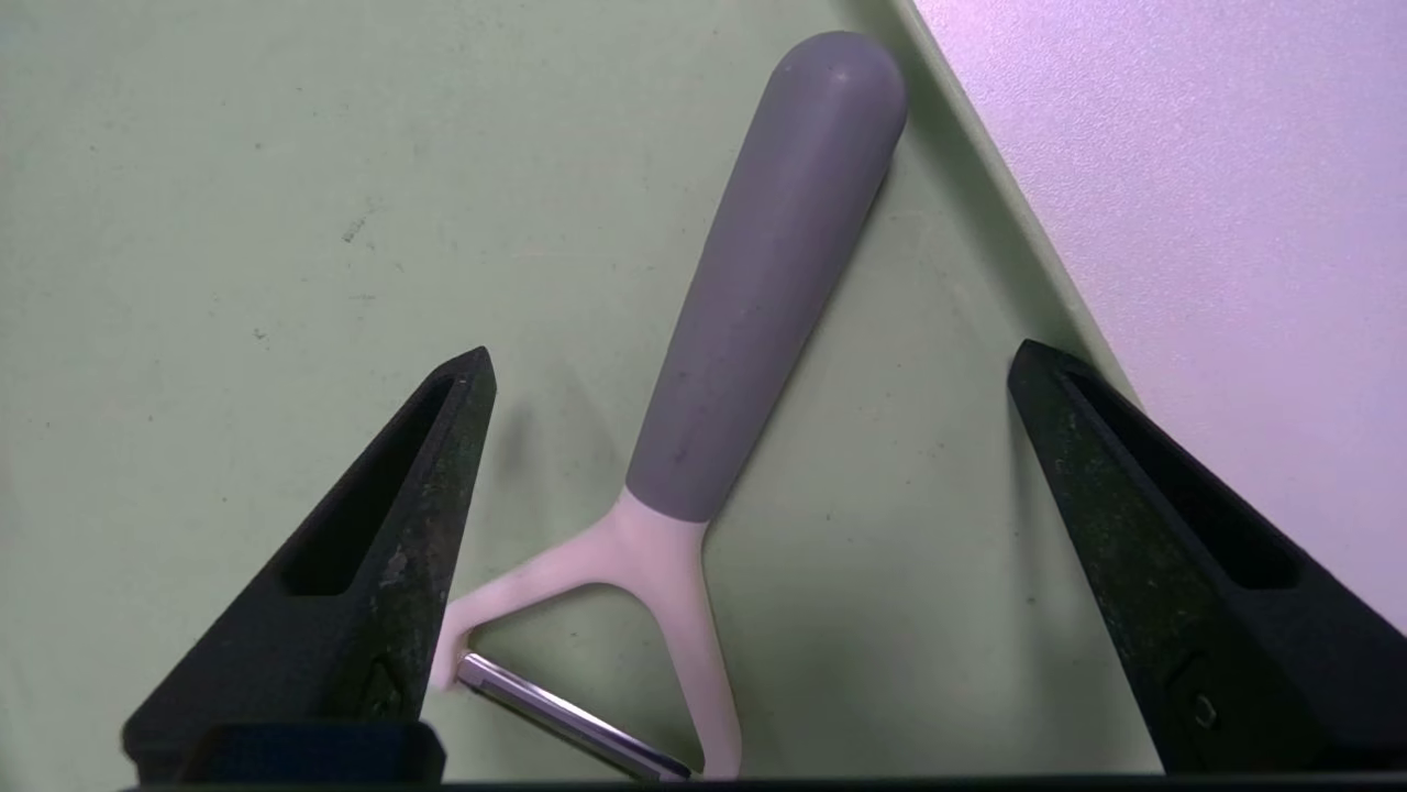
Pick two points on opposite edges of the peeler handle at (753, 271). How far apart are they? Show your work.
Actual size ≈ 2.3 cm
Opposite edges: (702, 250), (825, 300)
Size in pixels = √((825 − 702)² + (300 − 250)²) = 133 px
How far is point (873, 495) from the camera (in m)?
0.141
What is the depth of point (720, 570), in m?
0.147
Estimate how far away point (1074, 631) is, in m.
0.137
